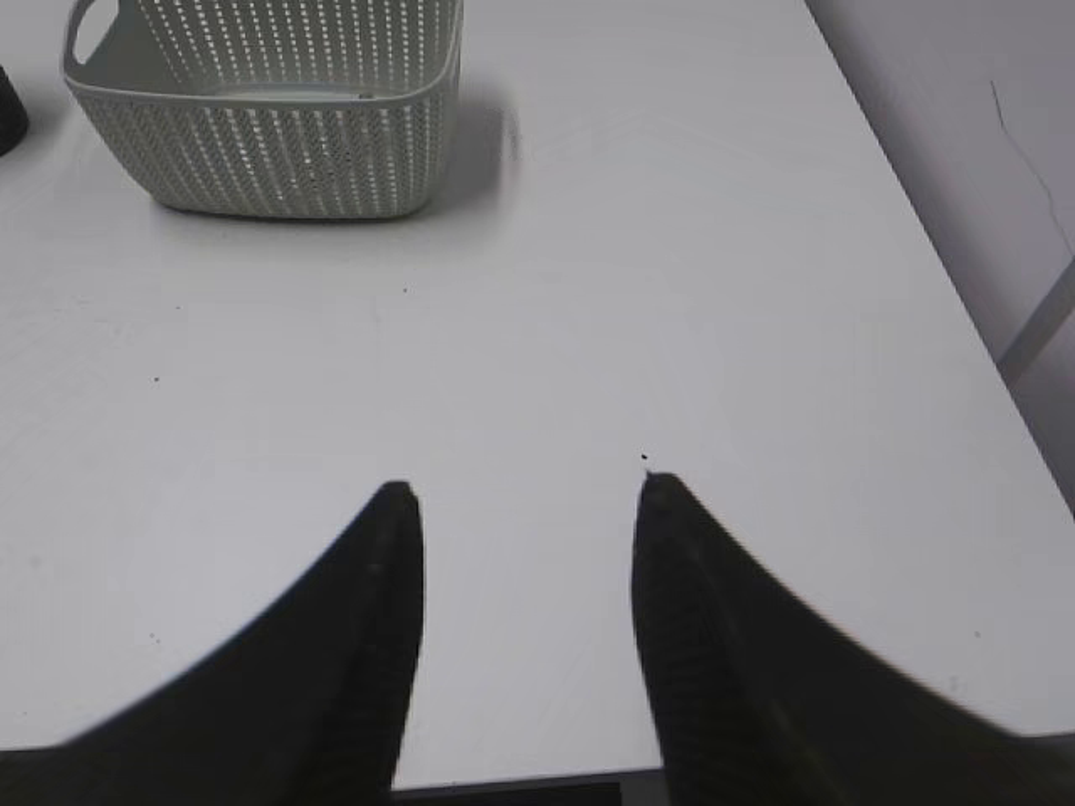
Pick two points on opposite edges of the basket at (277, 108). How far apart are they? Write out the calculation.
Physical size ≈ 18.9 cm
Opposite edges: (84, 110), (454, 110)
Size in pixels = 454 - 84 = 370 px
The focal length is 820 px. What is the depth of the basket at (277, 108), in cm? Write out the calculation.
Distance = focal length * physical size / size in pixels = 820 * 18.9 / 370 = 41.9 cm
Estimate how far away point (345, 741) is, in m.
0.07
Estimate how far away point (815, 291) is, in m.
0.45
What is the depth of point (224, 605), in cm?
34.3
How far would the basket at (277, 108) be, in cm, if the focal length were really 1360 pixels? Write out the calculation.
Distance = focal length * physical size / size in pixels = 1360 * 18.9 / 370 = 69.5 cm
